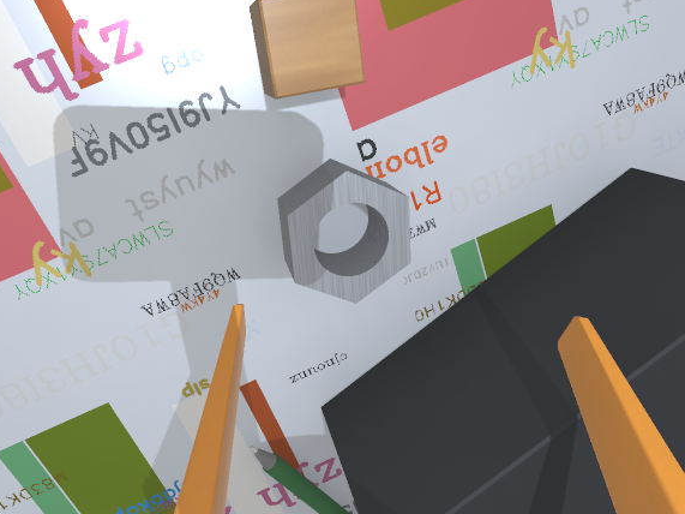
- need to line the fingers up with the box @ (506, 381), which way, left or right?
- right
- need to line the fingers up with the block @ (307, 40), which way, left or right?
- left
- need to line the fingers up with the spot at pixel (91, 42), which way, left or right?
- left
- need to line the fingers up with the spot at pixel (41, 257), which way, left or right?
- left
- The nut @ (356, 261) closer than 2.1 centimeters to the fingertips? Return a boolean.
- false
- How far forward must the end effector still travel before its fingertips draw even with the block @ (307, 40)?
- 2.0 inches
